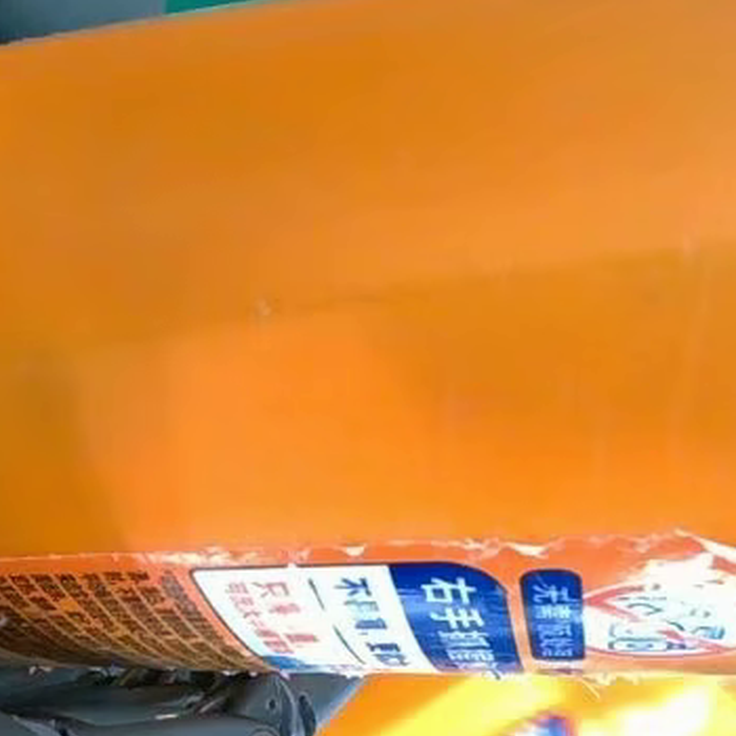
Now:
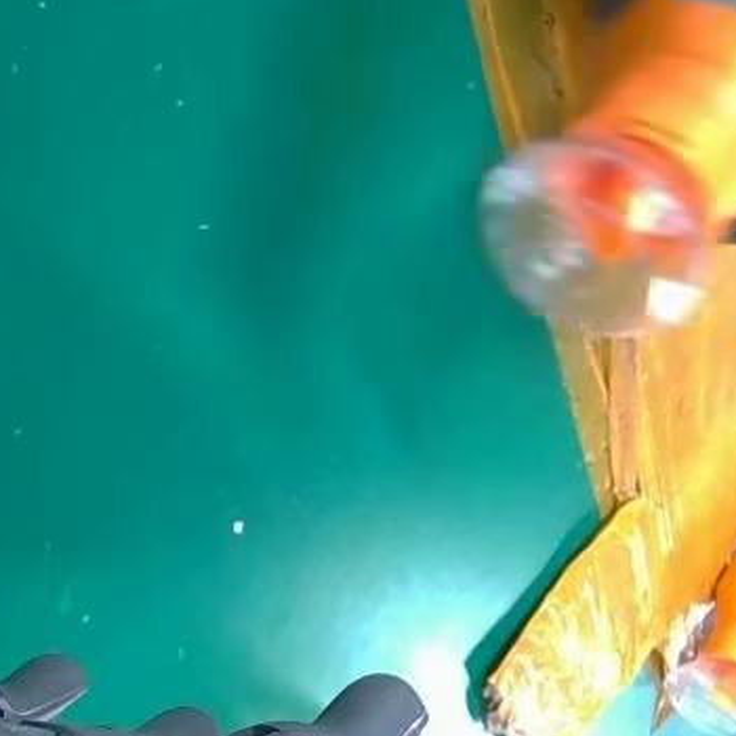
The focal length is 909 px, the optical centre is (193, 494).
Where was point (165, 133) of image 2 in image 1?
out of view
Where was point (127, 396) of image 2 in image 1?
out of view
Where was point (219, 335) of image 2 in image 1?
out of view
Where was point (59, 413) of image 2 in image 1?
out of view
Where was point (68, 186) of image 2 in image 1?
out of view
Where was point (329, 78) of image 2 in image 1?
out of view
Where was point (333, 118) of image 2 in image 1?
out of view
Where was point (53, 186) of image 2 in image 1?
out of view
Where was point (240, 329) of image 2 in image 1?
out of view
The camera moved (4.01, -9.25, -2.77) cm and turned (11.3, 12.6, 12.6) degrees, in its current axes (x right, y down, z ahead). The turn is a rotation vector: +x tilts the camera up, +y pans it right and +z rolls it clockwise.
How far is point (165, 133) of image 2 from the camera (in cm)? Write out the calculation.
In image 1: out of view, so can't triangulate
Estimated depth ≈ 22.3 cm
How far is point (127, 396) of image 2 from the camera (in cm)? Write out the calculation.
In image 1: out of view, so can't triangulate
Estimated depth ≈ 24.2 cm
